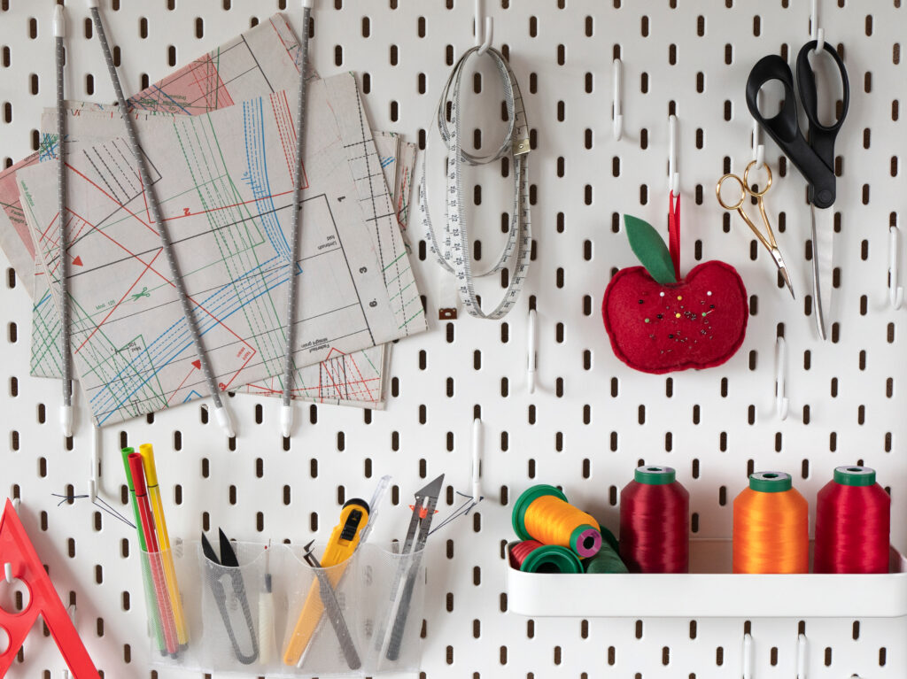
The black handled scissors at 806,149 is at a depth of 77.7cm.
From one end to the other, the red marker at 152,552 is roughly 14.9cm.
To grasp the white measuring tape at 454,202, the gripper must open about 7.8cm.
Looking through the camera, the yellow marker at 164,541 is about 77.9cm away.
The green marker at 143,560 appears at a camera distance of 77.6cm.
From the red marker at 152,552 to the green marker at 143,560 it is 0.9cm.
